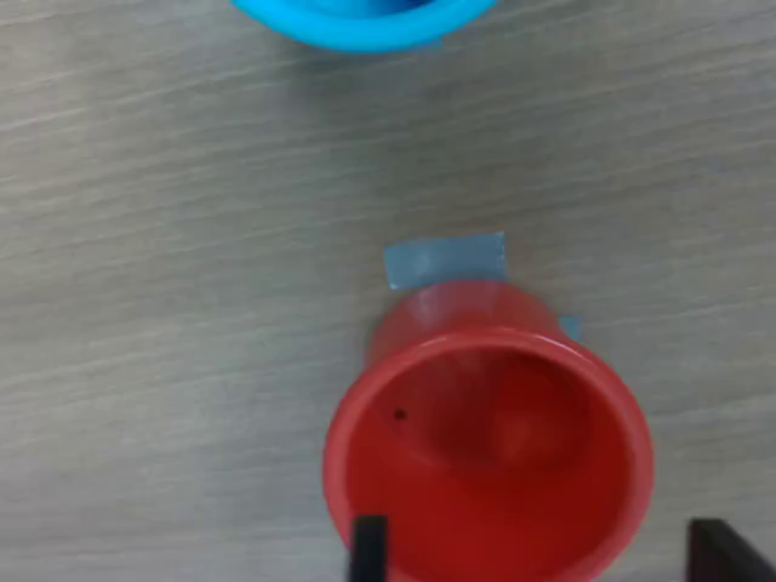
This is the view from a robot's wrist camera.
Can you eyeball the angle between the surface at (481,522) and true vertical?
About 3°.
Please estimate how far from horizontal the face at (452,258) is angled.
About 1°.
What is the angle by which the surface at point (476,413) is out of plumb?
About 87°.
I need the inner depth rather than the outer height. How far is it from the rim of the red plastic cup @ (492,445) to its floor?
About 6.7 cm.
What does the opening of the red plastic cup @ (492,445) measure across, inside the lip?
About 8.4 cm.
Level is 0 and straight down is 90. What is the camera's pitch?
About 71°.
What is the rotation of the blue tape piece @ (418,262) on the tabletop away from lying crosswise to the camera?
About 6°.
